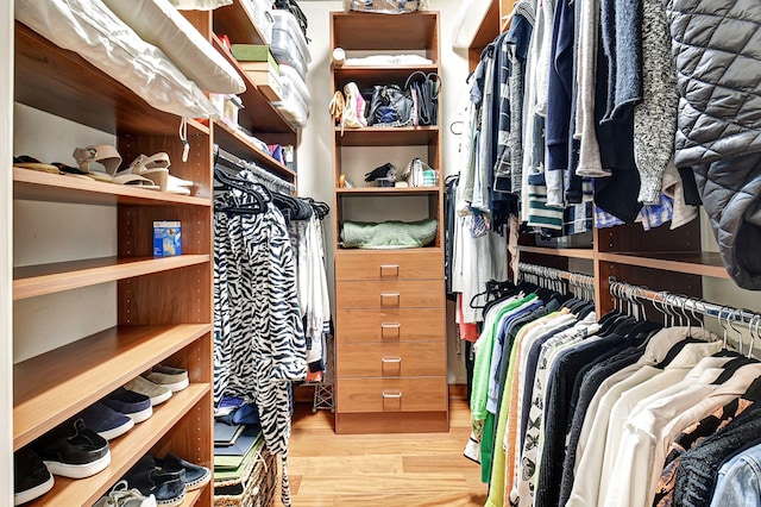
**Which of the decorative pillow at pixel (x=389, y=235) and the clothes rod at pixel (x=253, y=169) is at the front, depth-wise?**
The clothes rod.

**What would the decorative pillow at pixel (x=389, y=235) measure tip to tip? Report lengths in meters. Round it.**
0.5 m.

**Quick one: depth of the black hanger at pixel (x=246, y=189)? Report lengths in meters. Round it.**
1.9 m.

